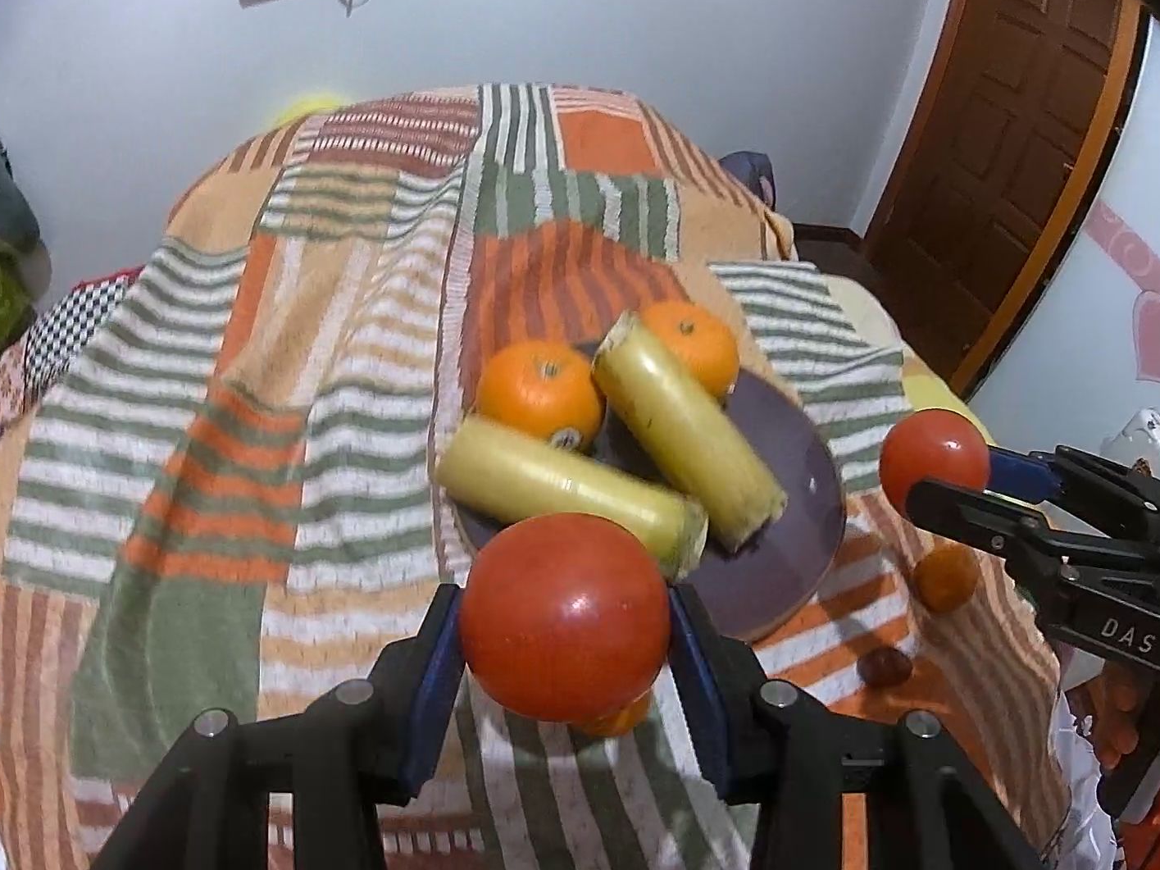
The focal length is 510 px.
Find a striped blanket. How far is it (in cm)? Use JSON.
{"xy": [215, 514], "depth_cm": 20.3}
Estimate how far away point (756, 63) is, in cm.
112.4
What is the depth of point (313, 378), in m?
0.277
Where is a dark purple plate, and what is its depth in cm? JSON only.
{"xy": [757, 589], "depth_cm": 20.3}
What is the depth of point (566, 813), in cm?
14.8
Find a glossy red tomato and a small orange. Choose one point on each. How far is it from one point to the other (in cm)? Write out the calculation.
Glossy red tomato: at (566, 603), depth ≈ 9.5 cm
Small orange: at (538, 389), depth ≈ 22.4 cm
Difference in the image plane ≈ 6.3 cm
Depth difference = 22.4 - 9.5 = 12.9 cm
Straight-line distance = √(difference in the image plane² + depth difference²) = √(6.3² + 12.9²) = 14.4 cm
